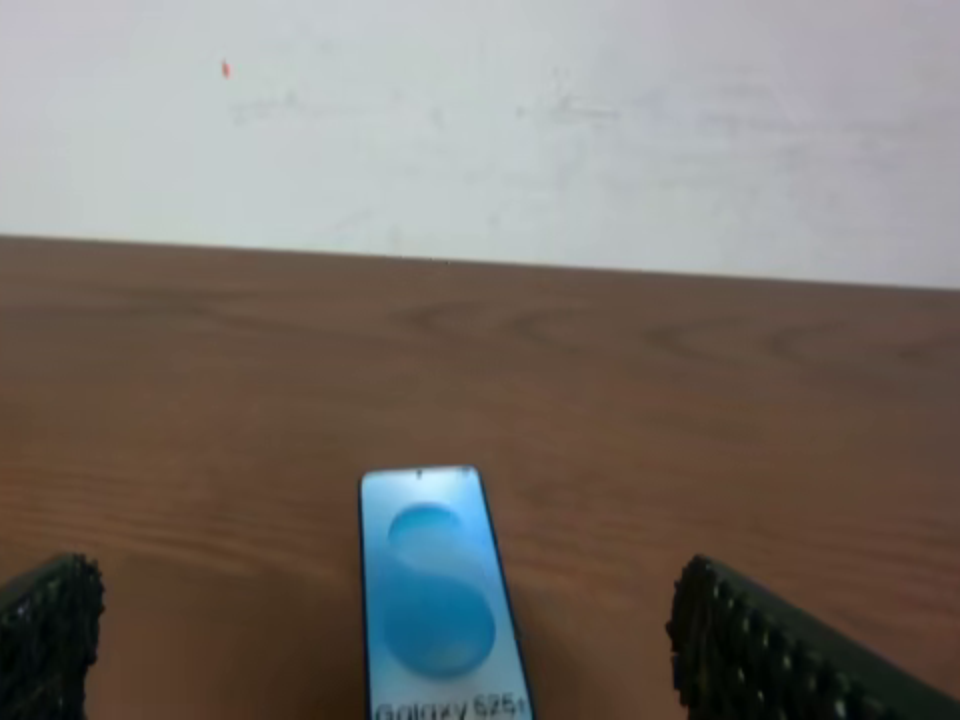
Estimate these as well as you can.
Determine the lateral and vertical displacement of the end effector required to align it with the phone in the gripper's frame.
Answer:
2.5 centimeters right and 18.7 centimeters down, roughly.
How far should the end effector advance along its axis to be level with the phone?
Answer:
It's 15.1 centimeters.
